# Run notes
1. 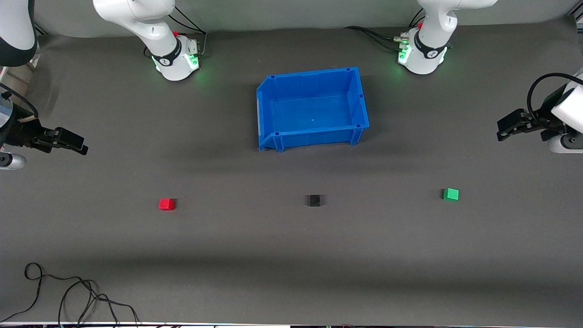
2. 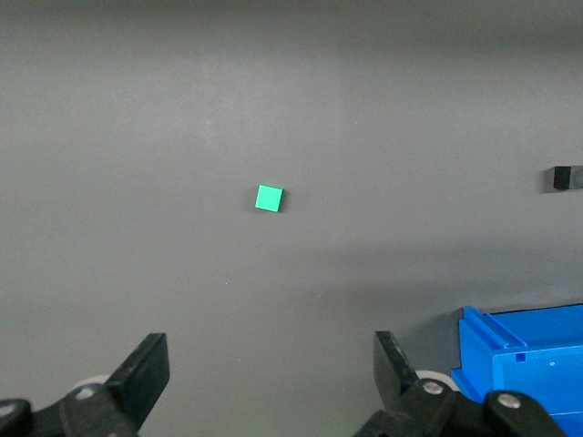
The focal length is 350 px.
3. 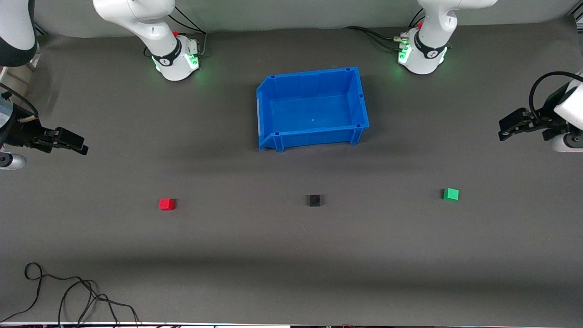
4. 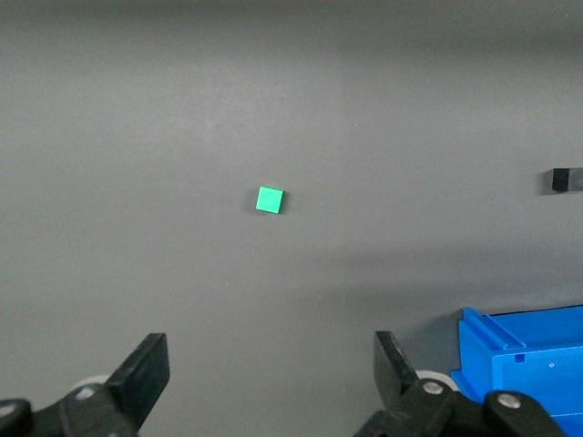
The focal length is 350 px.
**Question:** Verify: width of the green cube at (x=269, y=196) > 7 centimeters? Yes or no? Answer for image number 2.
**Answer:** No

